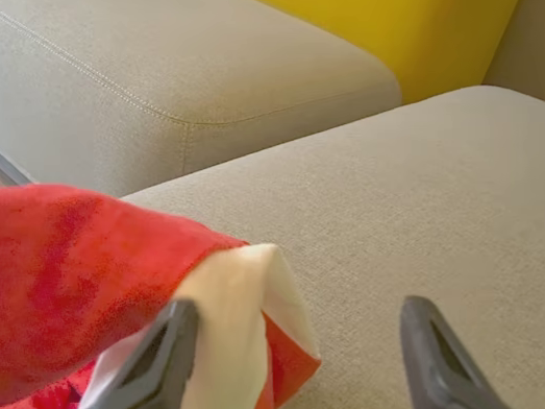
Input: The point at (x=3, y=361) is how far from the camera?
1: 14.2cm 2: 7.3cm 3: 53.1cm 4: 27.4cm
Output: 1
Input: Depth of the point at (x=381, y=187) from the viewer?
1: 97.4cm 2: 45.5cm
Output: 2
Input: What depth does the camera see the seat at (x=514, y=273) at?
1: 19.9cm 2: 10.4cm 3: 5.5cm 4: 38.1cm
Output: 4
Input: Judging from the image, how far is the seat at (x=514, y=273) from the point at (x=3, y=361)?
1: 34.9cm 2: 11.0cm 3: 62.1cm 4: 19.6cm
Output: 1
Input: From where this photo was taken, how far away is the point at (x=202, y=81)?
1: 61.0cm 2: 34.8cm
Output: 1
